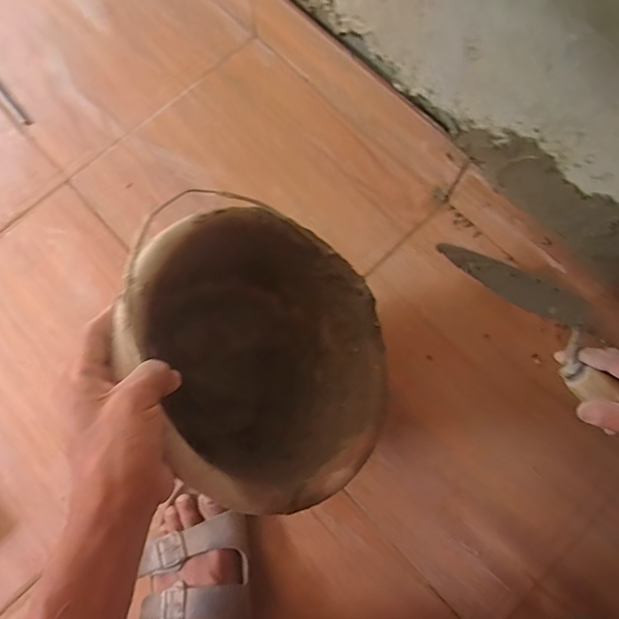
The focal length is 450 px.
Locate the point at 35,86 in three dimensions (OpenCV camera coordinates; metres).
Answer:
(-0.410, -0.333, 0.671)

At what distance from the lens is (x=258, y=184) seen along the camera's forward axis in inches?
24.98

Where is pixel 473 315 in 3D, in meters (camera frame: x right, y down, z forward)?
(0.216, 0.008, 0.592)

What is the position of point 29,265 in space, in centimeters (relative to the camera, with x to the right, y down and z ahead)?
(-37.9, -6.0, 60.6)

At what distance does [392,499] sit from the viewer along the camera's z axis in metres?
0.532

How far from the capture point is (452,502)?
0.526 metres

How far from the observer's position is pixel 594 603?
0.497m

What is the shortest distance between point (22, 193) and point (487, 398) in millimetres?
690

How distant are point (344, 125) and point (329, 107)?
0.035m

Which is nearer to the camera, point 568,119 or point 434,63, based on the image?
point 568,119

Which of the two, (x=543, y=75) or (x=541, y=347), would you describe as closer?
(x=543, y=75)

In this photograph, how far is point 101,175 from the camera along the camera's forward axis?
637 millimetres

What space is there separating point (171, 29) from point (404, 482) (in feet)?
2.414

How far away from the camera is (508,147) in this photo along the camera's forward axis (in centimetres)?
47.4

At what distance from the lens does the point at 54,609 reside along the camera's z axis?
0.231m

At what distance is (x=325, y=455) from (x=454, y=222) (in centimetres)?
38.3

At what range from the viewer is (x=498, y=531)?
0.519m

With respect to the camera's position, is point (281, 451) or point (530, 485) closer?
point (281, 451)

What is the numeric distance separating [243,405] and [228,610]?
20.5 centimetres

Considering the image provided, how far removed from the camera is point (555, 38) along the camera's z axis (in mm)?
348

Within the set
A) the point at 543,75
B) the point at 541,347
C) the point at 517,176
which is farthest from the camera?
the point at 541,347

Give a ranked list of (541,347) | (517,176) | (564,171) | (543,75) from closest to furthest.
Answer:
(543,75)
(564,171)
(517,176)
(541,347)

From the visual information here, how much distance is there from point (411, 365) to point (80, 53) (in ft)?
2.211
